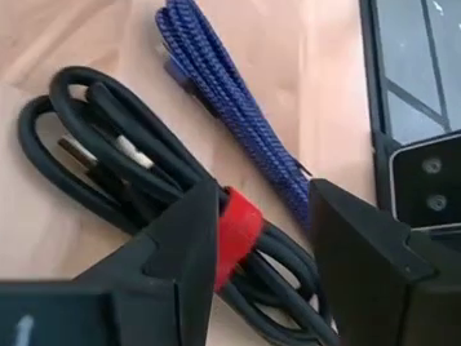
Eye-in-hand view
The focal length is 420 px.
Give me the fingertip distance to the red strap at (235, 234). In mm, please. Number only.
23
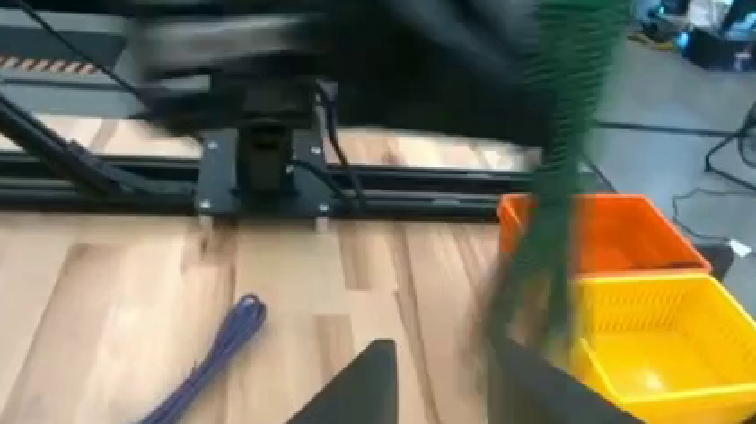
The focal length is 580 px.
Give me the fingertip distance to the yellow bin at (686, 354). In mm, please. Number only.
443
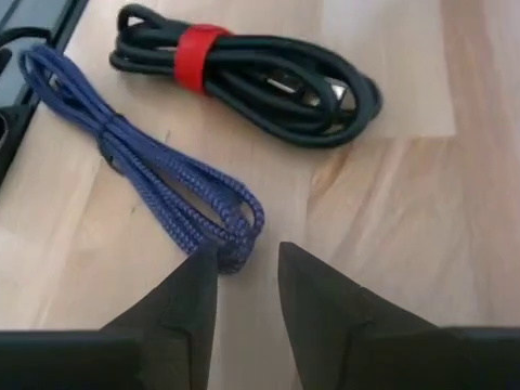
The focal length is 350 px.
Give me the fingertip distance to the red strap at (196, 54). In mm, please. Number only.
79
